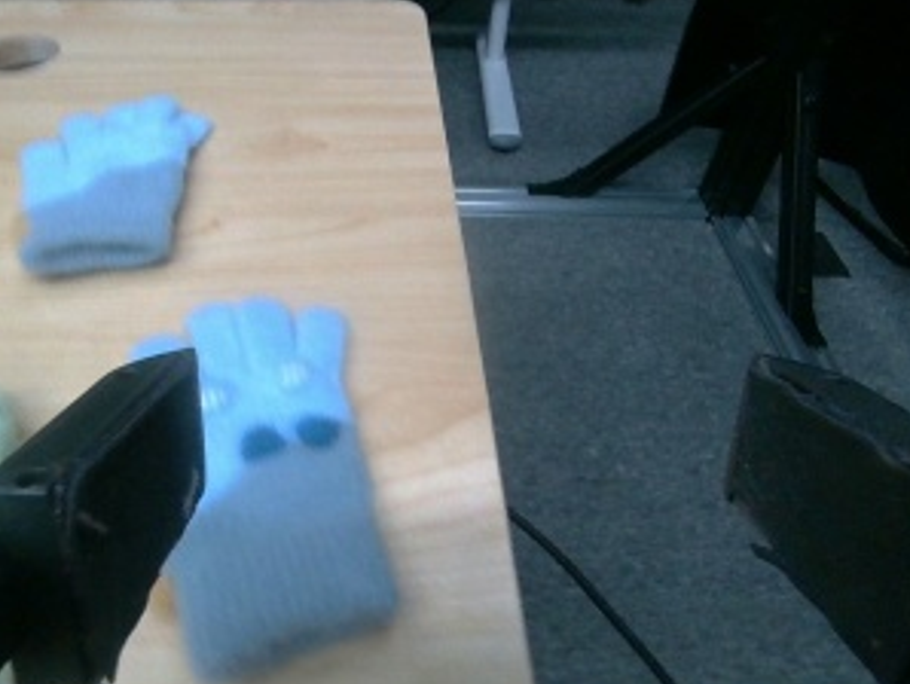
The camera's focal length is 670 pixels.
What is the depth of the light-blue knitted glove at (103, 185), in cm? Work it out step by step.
Actual span ≈ 7.3 cm
Endpoints: (22, 195), (183, 177)
Span in pixels = √((183 - 22)² + (195 - 177)²) = 162 px
Distance from the camera = focal length × actual span / span in pixels = 670 × 7.3 / 162 = 30.2 cm
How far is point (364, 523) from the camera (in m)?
0.187
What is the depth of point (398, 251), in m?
0.284
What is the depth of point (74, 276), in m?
0.269
